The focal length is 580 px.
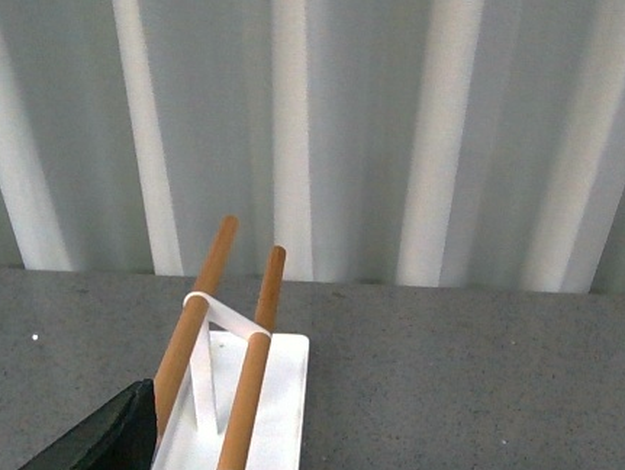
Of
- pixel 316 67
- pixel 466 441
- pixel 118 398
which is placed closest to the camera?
pixel 118 398

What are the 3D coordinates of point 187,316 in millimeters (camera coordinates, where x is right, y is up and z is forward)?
(-80, -53, 372)

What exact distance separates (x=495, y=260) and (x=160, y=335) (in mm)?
399

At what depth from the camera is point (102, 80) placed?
0.619 metres

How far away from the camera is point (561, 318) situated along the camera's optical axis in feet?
2.056

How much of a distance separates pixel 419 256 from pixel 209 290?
32.4cm

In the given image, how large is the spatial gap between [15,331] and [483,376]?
0.468 m

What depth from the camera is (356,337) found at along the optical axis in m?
0.589

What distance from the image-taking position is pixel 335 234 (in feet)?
2.158

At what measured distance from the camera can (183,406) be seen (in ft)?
1.593

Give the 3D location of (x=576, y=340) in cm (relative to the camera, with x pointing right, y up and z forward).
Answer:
(27.8, -11.0, 59.1)

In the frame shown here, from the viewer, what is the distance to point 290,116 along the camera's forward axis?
59.0 centimetres

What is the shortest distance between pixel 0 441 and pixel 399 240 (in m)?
0.441

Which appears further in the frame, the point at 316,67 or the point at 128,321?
the point at 128,321

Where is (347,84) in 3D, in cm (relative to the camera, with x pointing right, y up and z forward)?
(3.4, 14.5, 57.6)

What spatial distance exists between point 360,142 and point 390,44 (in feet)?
0.332

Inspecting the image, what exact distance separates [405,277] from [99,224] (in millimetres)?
370

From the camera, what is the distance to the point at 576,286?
68.2cm

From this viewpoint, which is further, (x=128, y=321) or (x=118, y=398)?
(x=128, y=321)

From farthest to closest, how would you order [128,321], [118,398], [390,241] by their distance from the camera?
[390,241]
[128,321]
[118,398]

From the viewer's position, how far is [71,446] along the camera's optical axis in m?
0.078

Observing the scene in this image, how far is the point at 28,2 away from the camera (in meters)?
0.567
